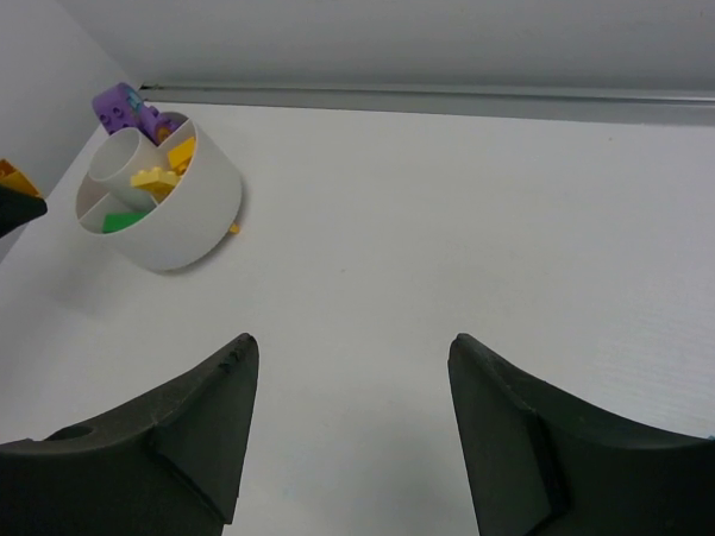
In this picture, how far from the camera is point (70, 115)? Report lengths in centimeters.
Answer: 77 cm
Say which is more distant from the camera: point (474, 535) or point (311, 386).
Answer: Point (311, 386)
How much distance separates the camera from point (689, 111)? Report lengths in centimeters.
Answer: 39 cm
